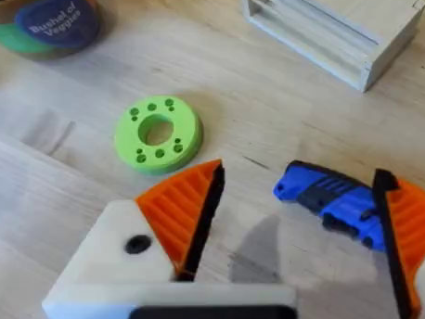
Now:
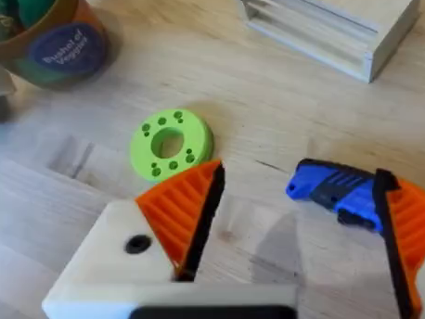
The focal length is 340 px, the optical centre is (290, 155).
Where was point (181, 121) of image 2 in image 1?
[172, 110]
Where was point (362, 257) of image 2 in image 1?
[342, 262]
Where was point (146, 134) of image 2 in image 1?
[133, 119]
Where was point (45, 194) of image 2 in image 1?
[18, 170]
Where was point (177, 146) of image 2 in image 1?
[165, 134]
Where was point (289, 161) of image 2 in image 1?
[278, 161]
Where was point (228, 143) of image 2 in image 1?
[217, 136]
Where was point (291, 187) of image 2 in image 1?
[280, 188]
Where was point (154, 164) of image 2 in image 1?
[139, 150]
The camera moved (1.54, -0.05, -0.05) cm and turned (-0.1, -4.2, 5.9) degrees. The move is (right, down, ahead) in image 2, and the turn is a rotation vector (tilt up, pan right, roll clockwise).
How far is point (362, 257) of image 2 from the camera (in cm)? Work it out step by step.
In image 1: (342, 262)
Lens distortion: small
With the camera's turn undone = (342, 262) rotated by (0.1, 4.2, -5.9) degrees = (379, 256)
Shift in x = 379 - 362 = 17 px
Pixels from centre = 379 - 290 = 89 px
Depth = (focal length × move right - pixels from centre × move ahead) / shift = (340 × 1.54 - 89 × (-0.05)) / 17 = (523.6 - (-4.45)) / 17 = 528.05 / 17 = 31.1 cm
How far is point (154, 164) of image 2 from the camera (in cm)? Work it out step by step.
In image 1: (139, 150)
Lens distortion: small
With the camera's turn undone = (139, 150) rotated by (0.1, 4.2, -5.9) degrees = (168, 163)
Shift in x = 168 - 154 = 14 px
Pixels from centre = 168 - 290 = -122 px
Depth = (focal length × move right - pixels from centre × move ahead) / shift = (340 × 1.54 - (-122) × (-0.05)) / 14 = (523.6 - 6.1) / 14 = 517.5 / 14 = 37.0 cm
